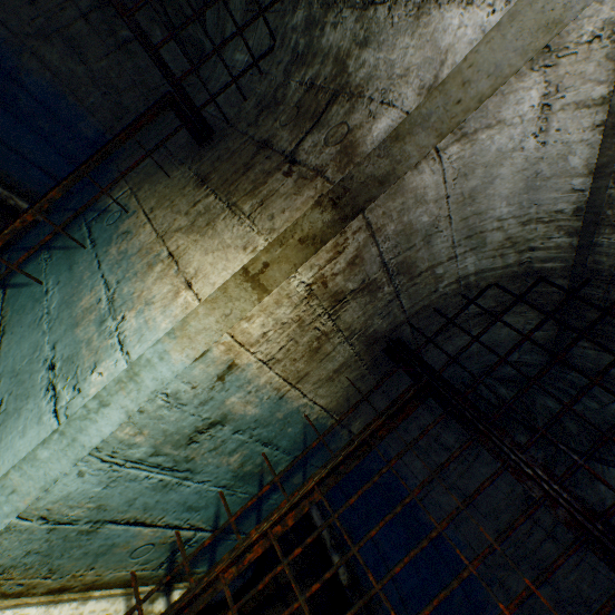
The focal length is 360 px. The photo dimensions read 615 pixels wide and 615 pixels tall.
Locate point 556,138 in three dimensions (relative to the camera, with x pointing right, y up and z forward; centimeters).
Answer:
(83, 56, 118)

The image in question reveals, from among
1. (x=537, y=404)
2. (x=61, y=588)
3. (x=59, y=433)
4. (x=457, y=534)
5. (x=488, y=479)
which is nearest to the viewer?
(x=59, y=433)

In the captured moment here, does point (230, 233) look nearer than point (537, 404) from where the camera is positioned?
Yes

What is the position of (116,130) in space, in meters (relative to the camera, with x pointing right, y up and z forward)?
(-2.61, 2.42, 4.83)

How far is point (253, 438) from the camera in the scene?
1801mm

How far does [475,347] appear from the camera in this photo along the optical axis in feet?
7.95

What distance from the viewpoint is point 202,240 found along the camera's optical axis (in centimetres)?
151

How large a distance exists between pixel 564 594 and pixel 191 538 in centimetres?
300

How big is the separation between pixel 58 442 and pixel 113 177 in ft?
5.93

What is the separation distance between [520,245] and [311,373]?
1138 millimetres

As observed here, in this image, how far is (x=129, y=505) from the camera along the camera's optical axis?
62.0 inches

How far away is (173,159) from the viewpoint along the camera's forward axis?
2.10 m

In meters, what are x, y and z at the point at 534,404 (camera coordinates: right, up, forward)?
(2.37, -1.02, 3.75)

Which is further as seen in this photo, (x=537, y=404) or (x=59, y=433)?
(x=537, y=404)

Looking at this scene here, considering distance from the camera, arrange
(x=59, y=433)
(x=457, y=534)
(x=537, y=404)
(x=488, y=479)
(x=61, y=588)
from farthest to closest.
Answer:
1. (x=457, y=534)
2. (x=537, y=404)
3. (x=61, y=588)
4. (x=488, y=479)
5. (x=59, y=433)

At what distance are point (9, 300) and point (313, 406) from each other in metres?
1.83

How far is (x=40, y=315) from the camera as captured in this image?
1.77 meters

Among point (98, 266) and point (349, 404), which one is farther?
point (349, 404)

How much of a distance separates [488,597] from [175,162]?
4.55 meters

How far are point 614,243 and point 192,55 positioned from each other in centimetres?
482

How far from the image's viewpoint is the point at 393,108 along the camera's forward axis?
1.25 meters

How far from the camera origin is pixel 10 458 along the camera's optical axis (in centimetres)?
131

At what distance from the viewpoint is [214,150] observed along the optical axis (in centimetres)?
191
